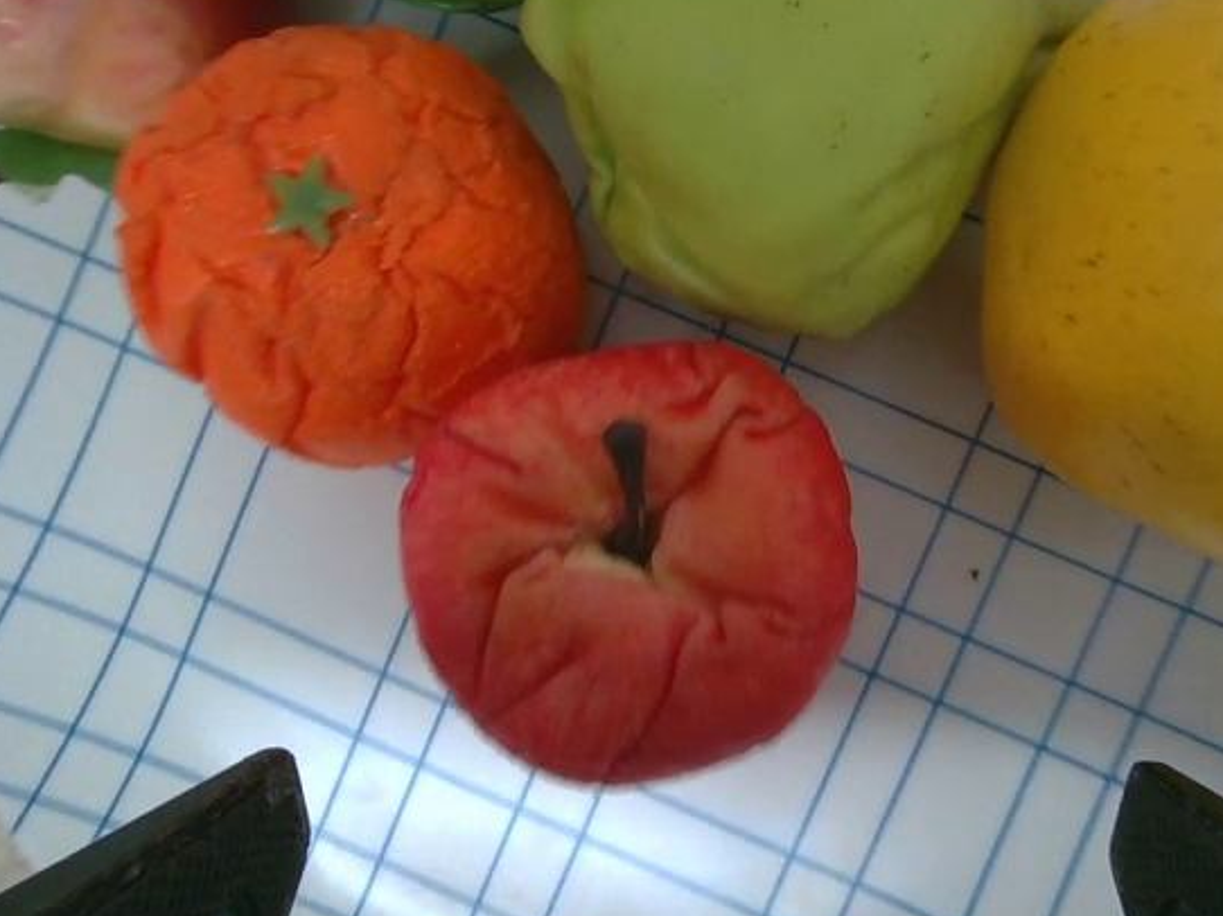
To find the green pear at <790, 127> in the image after spotting the yellow fruit at <1208, 240>, should I look right or left?
left
For a person standing opposite the camera and facing it, which side of the yellow fruit at <1208, 240> is the green pear at <790, 127> on from their point of view, left or right?
right
Sweeping your gaze down the frame from its upper edge, which would you notice first, the yellow fruit at <1208, 240> or the red fruit at <626, 639>?
the yellow fruit
